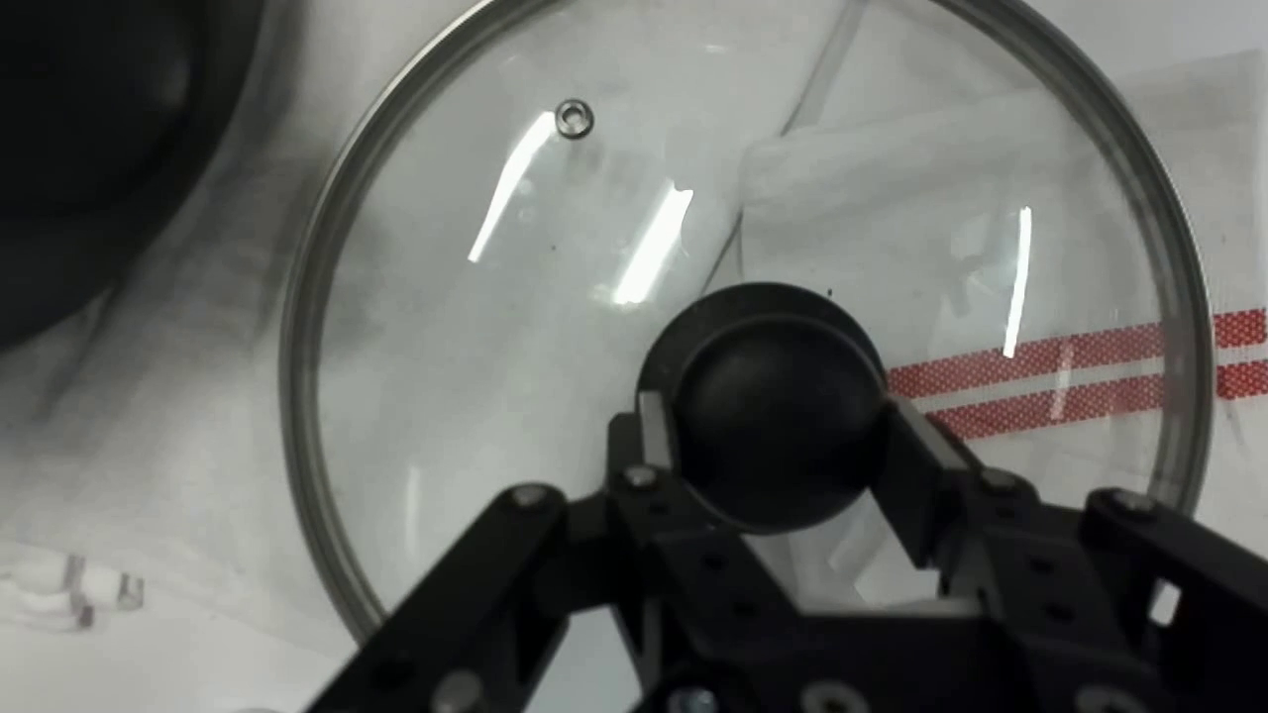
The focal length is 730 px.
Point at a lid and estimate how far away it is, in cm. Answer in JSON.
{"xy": [618, 156], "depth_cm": 20.6}
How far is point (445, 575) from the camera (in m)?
0.100
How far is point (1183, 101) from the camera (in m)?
0.210
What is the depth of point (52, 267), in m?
0.169
